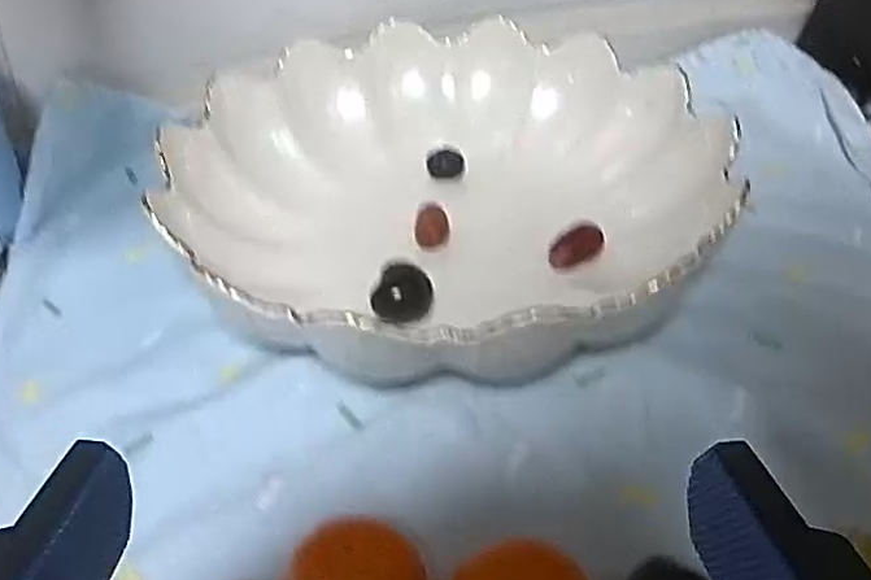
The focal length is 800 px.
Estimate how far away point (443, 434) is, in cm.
31.3
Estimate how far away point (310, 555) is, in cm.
23.7
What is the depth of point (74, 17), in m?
0.435
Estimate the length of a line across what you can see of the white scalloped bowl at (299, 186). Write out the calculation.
Actual size ≈ 26.4 cm
Edges: (147, 207), (746, 194)
Size in pixels = sqrt((746 - 147)^2 + (207 - 194)^2) = 599 px
